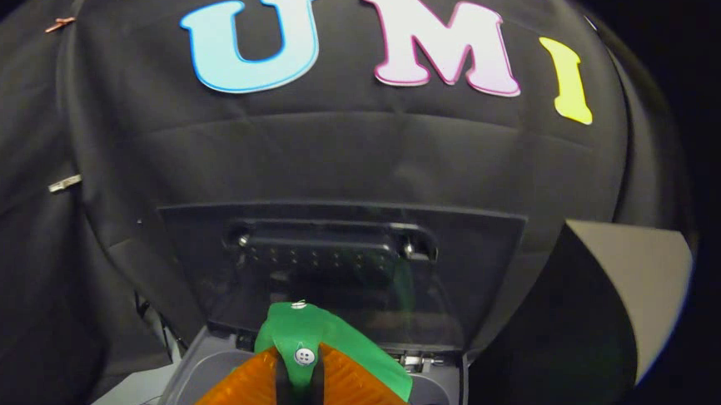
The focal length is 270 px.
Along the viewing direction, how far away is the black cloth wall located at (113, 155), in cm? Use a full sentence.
The black cloth wall located at (113, 155) is at a depth of 52.2cm.
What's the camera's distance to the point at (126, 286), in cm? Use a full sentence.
The z-distance from the camera to the point at (126, 286) is 65.7cm.
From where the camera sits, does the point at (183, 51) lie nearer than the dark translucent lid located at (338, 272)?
No.
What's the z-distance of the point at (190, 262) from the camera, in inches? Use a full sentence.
The estimated depth of the point at (190, 262) from the camera is 10.1in.
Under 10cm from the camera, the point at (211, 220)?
No.
